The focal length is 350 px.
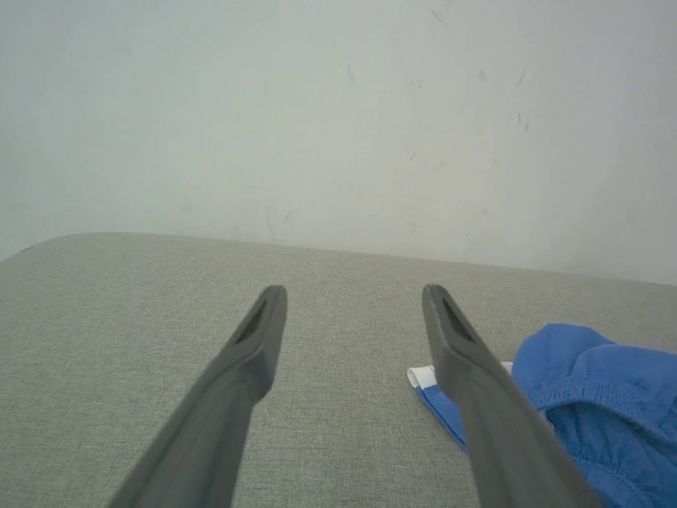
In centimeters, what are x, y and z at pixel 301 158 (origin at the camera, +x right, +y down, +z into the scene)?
(-6.1, -15.9, 58.3)

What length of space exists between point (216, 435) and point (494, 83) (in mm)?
610

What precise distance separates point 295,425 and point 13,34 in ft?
2.20

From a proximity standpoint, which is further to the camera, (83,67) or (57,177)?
(57,177)

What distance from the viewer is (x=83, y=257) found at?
1.370ft

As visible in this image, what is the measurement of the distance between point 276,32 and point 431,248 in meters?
0.44

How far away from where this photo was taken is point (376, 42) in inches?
19.68

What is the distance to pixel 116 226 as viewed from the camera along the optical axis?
25.14 inches

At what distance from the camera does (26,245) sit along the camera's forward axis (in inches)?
25.92

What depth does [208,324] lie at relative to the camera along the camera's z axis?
12.22 inches

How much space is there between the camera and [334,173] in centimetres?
59.5

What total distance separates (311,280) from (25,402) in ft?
0.80

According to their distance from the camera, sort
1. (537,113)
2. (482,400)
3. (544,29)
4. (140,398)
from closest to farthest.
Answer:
1. (482,400)
2. (140,398)
3. (544,29)
4. (537,113)

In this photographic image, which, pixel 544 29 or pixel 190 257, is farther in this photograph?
pixel 544 29

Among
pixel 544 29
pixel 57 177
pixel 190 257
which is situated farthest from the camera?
pixel 57 177

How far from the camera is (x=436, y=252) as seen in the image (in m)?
0.67

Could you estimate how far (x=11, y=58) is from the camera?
51.4 cm

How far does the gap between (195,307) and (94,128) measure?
1.382 feet

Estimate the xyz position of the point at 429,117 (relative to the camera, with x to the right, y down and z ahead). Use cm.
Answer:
(14.7, -22.1, 54.8)

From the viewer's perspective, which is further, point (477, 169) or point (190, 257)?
point (477, 169)

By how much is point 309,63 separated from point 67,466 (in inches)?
20.58

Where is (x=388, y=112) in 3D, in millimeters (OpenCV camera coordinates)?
(79, -226, 546)

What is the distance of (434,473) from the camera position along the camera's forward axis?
20.9 cm
